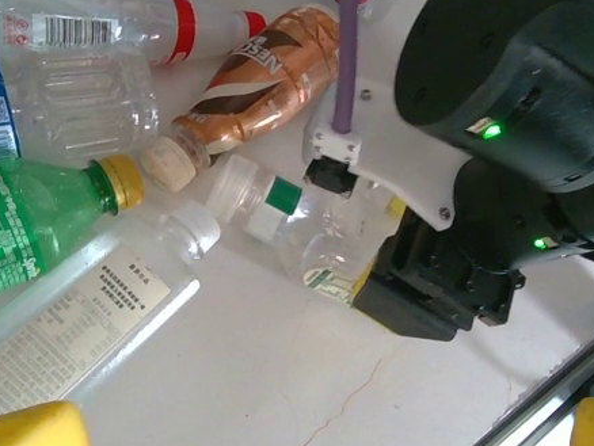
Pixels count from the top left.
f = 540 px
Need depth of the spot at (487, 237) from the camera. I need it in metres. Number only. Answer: 0.228
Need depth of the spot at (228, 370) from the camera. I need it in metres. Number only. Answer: 0.318
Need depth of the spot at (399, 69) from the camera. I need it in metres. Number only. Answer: 0.176
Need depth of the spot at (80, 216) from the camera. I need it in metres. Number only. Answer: 0.271
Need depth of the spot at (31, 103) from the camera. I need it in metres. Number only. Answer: 0.263
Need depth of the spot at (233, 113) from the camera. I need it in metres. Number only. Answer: 0.329
